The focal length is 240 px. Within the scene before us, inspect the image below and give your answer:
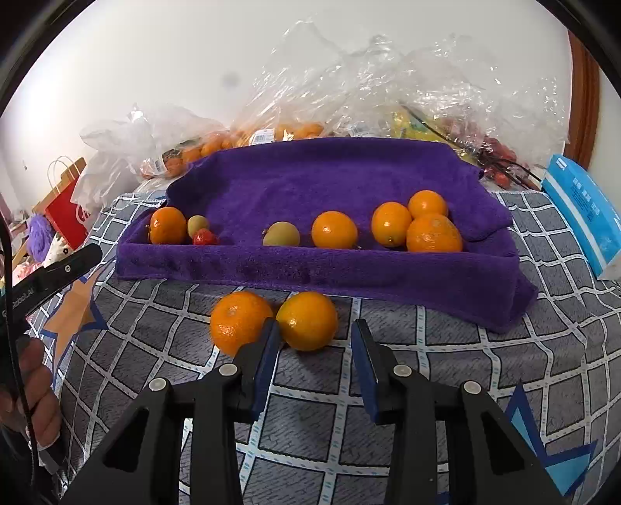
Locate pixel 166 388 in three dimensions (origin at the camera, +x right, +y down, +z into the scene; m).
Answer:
(-0.050, 0.041, 0.061)

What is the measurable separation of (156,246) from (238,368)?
150 millimetres

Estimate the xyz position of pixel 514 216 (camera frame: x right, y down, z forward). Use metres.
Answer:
(0.213, -0.051, 0.187)

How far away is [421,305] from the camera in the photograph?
14.1 centimetres

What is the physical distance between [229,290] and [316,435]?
0.115m

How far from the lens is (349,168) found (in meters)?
0.273

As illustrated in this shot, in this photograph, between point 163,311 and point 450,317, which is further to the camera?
point 163,311

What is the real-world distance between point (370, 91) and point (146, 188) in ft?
1.460

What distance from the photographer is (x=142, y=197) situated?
324 millimetres

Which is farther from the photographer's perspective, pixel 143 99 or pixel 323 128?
pixel 143 99

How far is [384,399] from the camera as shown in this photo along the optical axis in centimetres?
6.7

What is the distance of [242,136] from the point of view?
0.375 metres

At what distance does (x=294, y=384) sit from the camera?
4.76 inches

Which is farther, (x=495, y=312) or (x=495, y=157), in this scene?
(x=495, y=157)

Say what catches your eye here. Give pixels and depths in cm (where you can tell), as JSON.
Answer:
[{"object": "blue packet", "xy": [581, 209]}, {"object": "mandarin", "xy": [167, 225], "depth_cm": 19.1}, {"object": "checked cloth", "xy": [465, 368], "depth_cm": 10.4}, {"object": "purple towel", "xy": [329, 182], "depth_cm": 25.7}, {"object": "pale green fruit", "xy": [281, 234], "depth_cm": 17.1}, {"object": "small red fruit", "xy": [204, 237], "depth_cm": 18.9}]

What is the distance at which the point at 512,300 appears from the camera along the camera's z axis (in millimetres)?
111

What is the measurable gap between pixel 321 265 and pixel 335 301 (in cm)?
2.8

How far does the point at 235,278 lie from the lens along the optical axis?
16.3 centimetres
